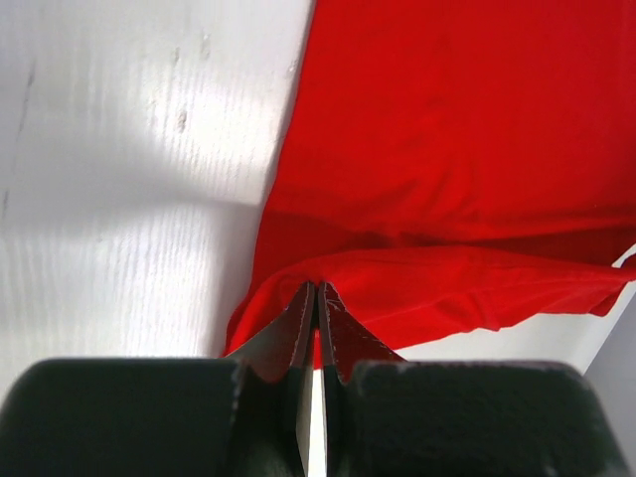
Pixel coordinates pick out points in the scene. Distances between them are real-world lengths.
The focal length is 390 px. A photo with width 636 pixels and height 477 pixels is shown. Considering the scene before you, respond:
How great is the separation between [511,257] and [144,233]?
0.275 meters

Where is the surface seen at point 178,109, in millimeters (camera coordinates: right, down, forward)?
(-52, -49, 141)

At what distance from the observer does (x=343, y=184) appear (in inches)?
7.99

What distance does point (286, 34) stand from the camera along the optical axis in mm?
151

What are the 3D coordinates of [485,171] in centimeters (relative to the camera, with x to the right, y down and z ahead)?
(11.0, -4.9, 25.9)

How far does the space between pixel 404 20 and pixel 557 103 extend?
158 mm

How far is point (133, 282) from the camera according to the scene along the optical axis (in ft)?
0.535

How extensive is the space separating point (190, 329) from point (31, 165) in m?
0.099

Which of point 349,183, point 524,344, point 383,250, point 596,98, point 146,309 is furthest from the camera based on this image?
point 524,344

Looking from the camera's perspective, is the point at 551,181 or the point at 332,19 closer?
the point at 332,19

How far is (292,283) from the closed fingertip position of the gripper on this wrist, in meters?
0.056

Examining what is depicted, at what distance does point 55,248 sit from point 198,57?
8.6 centimetres

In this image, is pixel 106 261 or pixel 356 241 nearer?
pixel 106 261

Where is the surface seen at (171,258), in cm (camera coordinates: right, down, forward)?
(-6.4, 0.6, 16.8)

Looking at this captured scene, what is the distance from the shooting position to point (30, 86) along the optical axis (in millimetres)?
116

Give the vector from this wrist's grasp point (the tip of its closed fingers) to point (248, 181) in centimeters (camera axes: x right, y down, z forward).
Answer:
(-3.0, -4.5, 2.2)

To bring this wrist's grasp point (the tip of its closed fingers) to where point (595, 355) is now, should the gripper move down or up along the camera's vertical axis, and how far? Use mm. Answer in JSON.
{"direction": "down", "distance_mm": 223}

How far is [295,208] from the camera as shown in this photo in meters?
0.195

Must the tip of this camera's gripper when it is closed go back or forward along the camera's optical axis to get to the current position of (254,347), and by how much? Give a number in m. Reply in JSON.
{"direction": "back", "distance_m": 0.065}

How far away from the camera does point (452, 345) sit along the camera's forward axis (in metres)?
0.368

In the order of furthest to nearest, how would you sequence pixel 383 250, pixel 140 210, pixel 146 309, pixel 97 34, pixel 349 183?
1. pixel 383 250
2. pixel 349 183
3. pixel 146 309
4. pixel 140 210
5. pixel 97 34

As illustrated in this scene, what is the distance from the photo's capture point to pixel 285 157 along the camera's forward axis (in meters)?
0.178

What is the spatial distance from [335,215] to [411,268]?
0.236 ft

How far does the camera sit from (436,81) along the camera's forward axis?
203 mm

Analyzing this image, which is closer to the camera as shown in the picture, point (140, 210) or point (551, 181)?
point (140, 210)

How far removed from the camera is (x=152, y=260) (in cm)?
16.3
